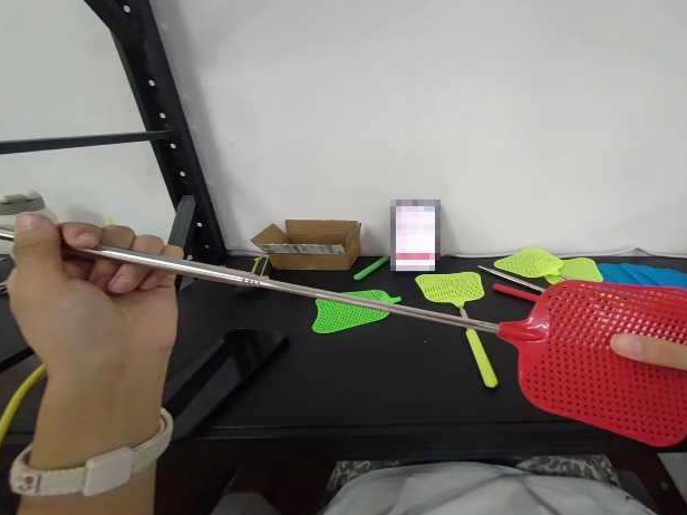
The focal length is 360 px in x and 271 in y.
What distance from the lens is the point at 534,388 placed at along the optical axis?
17.9 cm

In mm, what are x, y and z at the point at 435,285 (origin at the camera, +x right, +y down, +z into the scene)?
(141, 60, 557)

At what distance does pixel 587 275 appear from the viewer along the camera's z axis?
511 mm

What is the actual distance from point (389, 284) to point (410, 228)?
0.14 m

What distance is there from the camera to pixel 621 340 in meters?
0.16

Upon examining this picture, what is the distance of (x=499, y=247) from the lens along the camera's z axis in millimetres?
637

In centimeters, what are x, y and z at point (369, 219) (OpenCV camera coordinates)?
(4.6, -9.1, 67.6)

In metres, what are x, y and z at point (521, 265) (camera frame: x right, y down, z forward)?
(0.298, 0.027, 0.568)

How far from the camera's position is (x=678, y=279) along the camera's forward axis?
0.46 meters

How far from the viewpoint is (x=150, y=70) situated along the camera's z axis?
57.2 cm

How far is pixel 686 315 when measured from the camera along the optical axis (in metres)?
0.16

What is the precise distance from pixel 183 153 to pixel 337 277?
1.206ft

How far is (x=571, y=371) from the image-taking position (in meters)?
0.17

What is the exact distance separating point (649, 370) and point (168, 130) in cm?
71.1

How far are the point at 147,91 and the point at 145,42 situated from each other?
0.09 metres

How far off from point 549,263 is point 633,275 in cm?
14.1

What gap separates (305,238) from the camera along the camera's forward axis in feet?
2.45
